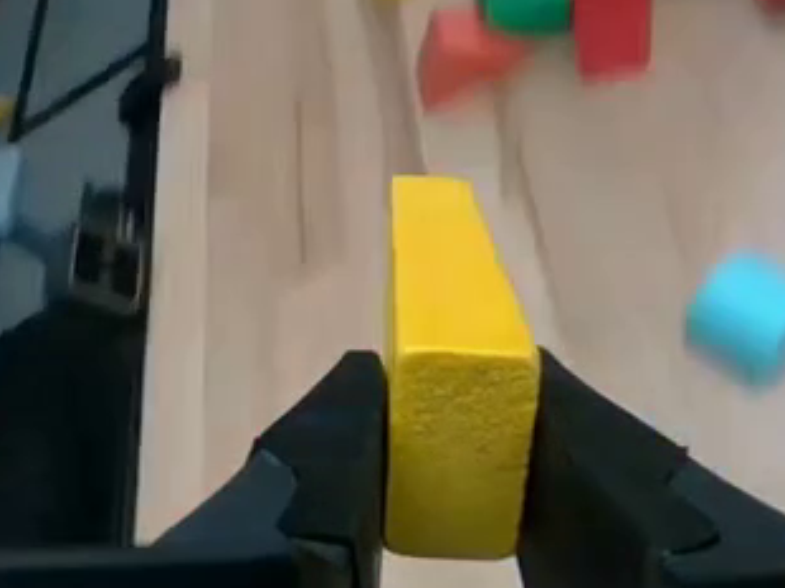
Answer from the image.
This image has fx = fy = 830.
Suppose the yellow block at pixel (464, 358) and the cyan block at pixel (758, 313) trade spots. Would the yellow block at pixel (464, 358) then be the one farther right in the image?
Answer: Yes
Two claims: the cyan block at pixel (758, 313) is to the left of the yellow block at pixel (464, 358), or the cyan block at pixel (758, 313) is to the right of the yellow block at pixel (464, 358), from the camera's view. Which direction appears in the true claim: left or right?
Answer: Right
